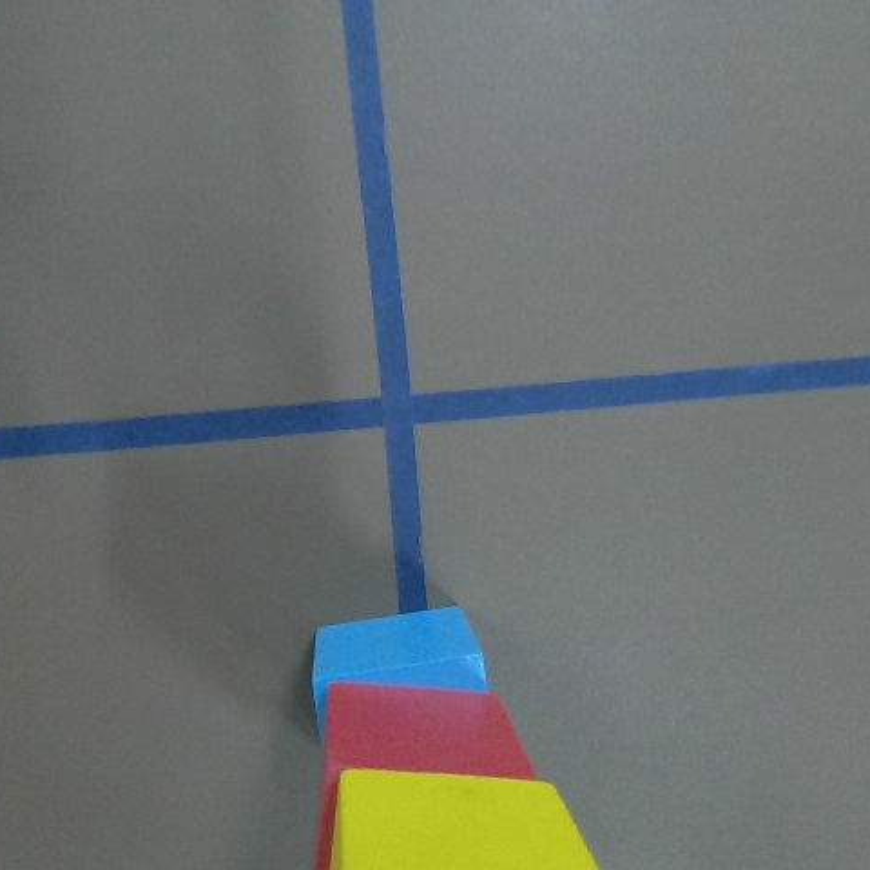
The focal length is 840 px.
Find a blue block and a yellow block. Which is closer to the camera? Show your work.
Blue block: at (425, 647), depth ≈ 25.2 cm
Yellow block: at (397, 820), depth ≈ 15.8 cm
Comparison: 15.8 < 25.2
Closer: yellow block
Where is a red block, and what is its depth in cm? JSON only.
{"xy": [381, 725], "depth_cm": 20.9}
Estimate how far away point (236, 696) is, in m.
0.285
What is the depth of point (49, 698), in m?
0.279
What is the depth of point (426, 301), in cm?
27.8
